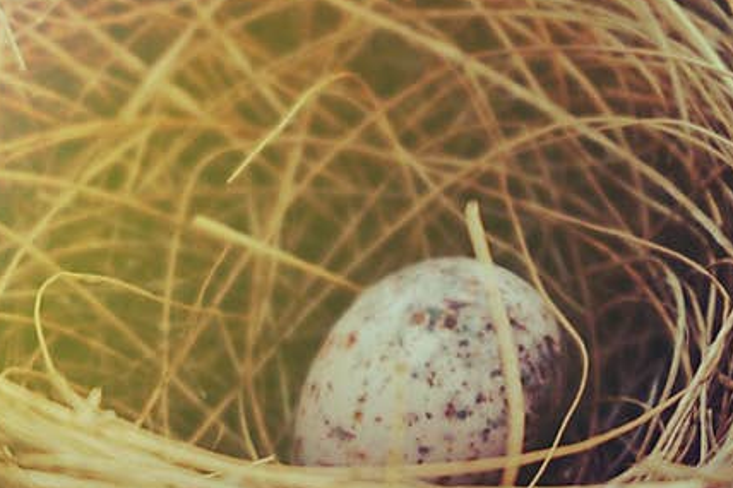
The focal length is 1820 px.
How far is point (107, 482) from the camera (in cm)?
11.4
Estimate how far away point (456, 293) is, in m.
0.128
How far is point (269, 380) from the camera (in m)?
0.145
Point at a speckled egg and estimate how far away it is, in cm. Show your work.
Position in the image: (430, 372)
Edge pixels: (297, 420), (557, 327)
Span in the image = sqrt((557 - 297)**2 + (420 - 327)**2) = 276 px
Physical span ~ 1.9 cm
Depth = focal length * physical span / span in the image = 1820 * 1.9 / 276 = 12.5 cm
